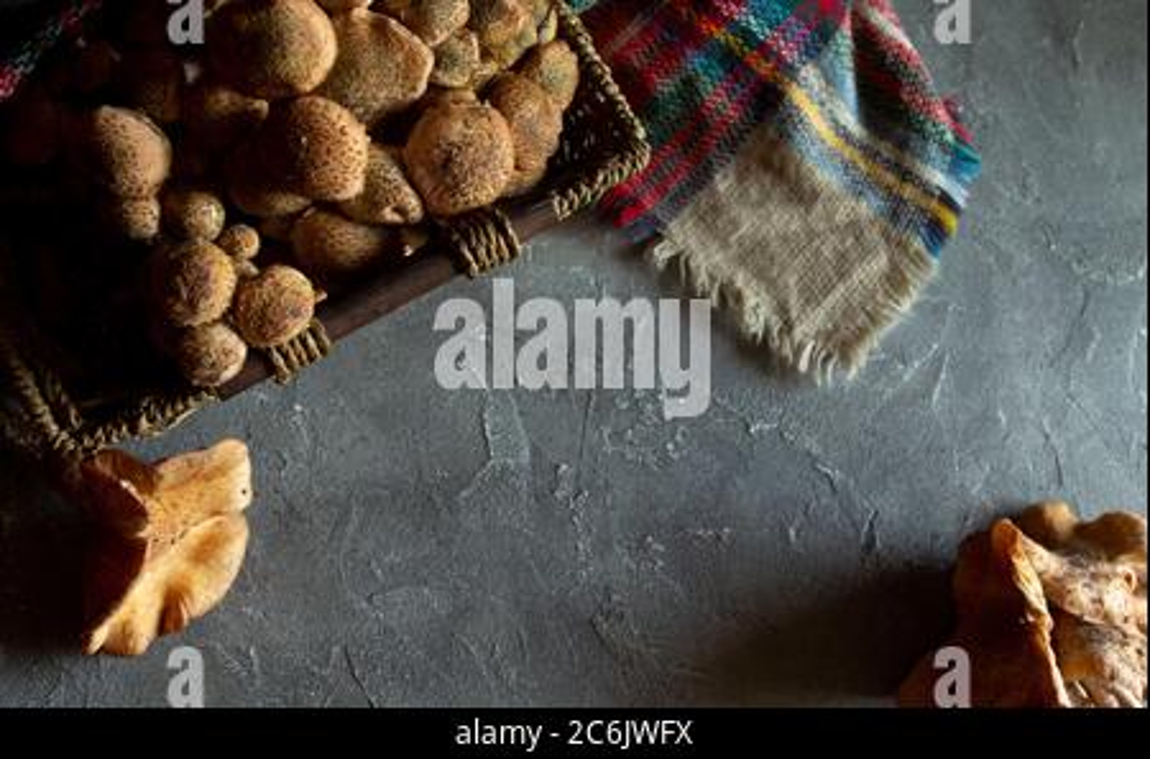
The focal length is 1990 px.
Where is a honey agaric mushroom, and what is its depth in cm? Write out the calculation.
Pixel: (162, 543)
Endpoints: (103, 652), (226, 440)
Apparent size = √((226 - 103)² + (652 - 440)²) = 245 px
Physical size ≈ 10.0 cm
Depth = focal length · physical size / apparent size = 1990 · 10.0 / 245 = 81.2 cm
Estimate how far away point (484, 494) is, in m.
0.928
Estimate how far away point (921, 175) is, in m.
0.972
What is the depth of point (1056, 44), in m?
1.047
